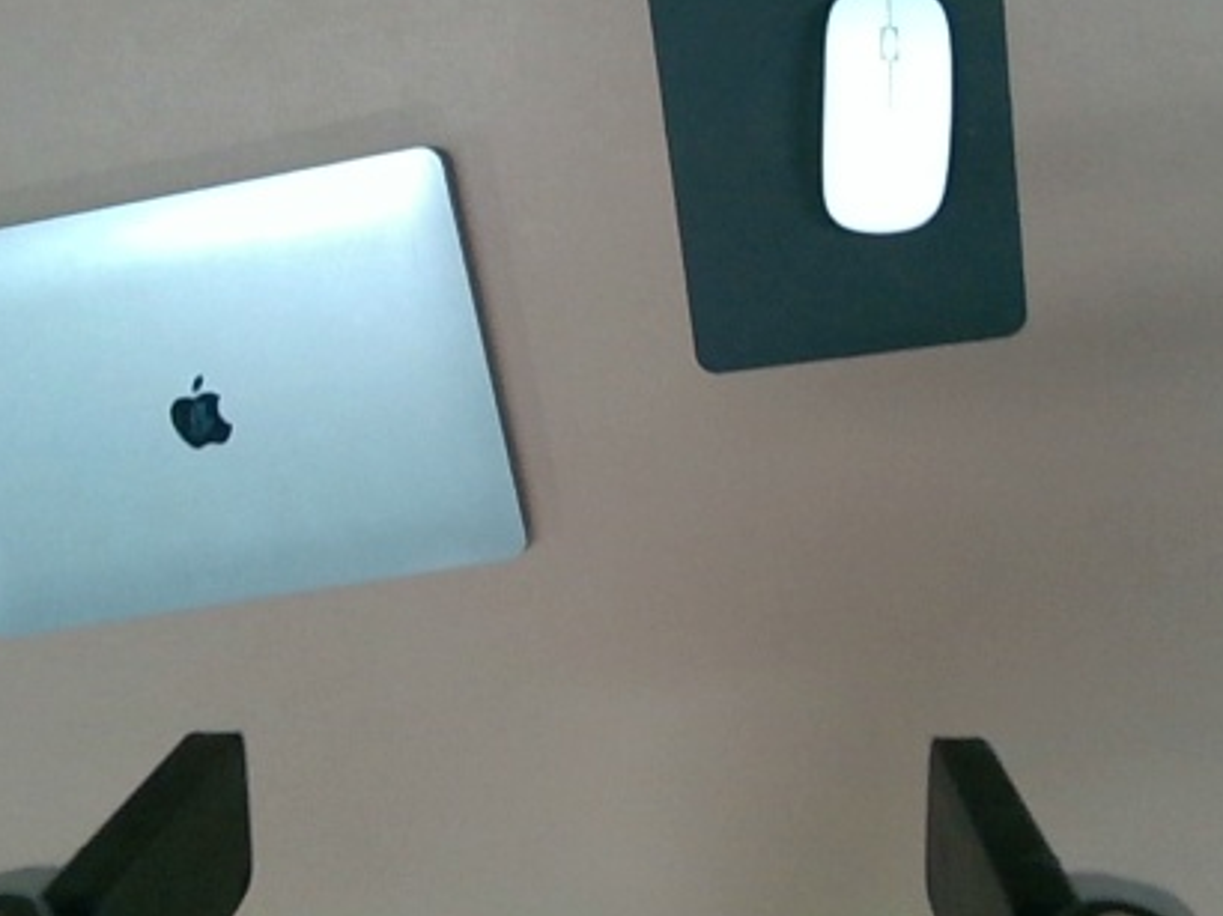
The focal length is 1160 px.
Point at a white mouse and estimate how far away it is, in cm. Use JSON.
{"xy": [890, 111], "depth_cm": 52.4}
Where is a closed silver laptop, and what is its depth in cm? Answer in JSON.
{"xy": [207, 392], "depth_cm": 58.3}
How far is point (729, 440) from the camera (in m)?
0.591
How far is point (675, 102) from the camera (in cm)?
55.3
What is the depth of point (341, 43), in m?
0.552
